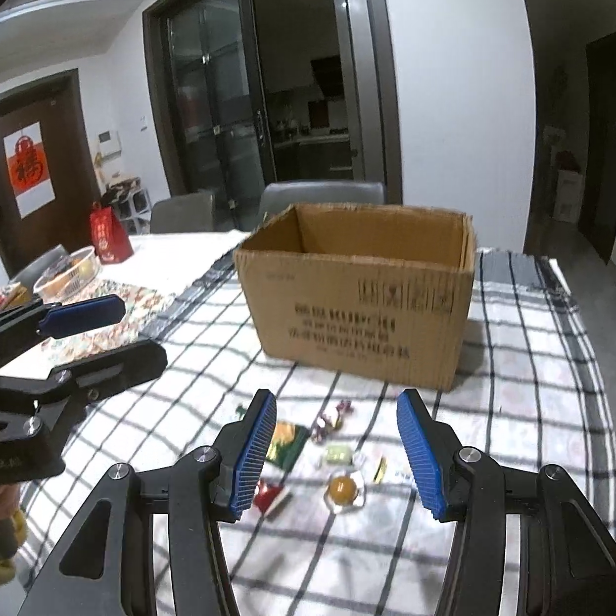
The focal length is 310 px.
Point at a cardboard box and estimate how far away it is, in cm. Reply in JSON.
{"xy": [366, 291], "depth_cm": 26.1}
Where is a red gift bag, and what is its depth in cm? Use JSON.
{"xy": [110, 239], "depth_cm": 73.9}
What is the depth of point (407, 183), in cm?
126.5
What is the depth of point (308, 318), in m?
0.31
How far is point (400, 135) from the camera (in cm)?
114.1
